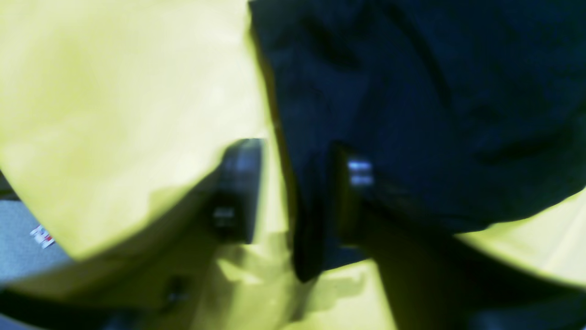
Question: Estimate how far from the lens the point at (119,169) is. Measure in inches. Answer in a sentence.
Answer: The point at (119,169) has a depth from the camera of 5.2 inches.

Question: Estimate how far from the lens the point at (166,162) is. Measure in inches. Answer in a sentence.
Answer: The point at (166,162) has a depth from the camera of 5.4 inches.

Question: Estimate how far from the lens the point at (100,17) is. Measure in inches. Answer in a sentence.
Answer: The point at (100,17) has a depth from the camera of 4.9 inches.

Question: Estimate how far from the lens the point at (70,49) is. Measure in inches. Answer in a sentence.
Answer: The point at (70,49) has a depth from the camera of 4.8 inches.

